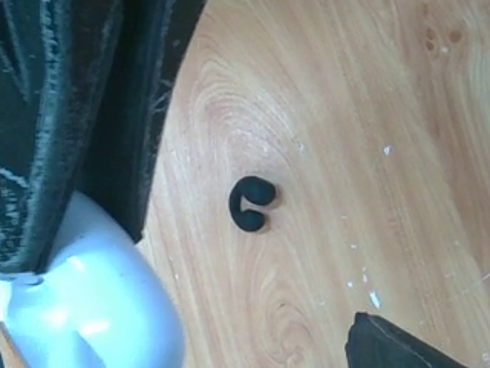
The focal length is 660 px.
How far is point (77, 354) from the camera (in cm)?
12.5
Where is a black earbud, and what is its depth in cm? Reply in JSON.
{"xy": [253, 189], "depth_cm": 31.9}
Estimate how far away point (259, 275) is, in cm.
33.1
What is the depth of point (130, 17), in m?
0.10
